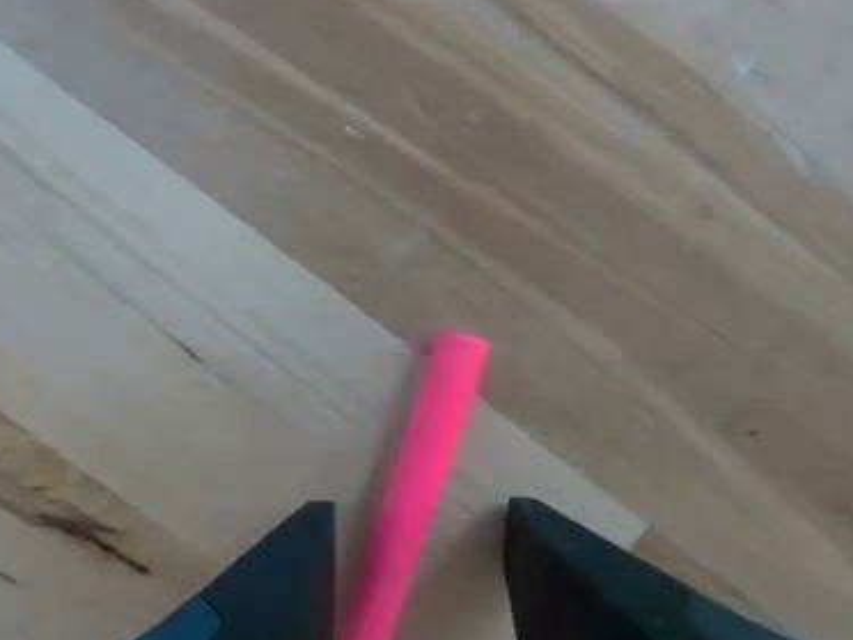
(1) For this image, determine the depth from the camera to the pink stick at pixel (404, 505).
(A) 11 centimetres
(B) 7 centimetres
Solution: A
